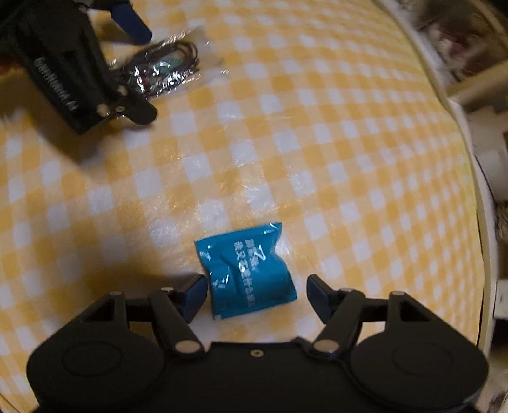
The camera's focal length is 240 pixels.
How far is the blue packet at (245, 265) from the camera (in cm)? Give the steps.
Real span: about 6.2 cm
Endpoints: (237, 231), (256, 310)
Apparent span = sqrt((256 - 237)^2 + (310 - 231)^2) = 81 px
Distance from the camera = focal length * real span / apparent span = 240 * 6.2 / 81 = 18.4 cm
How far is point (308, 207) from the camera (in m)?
0.197
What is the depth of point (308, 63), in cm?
20.8
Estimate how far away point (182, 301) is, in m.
0.099
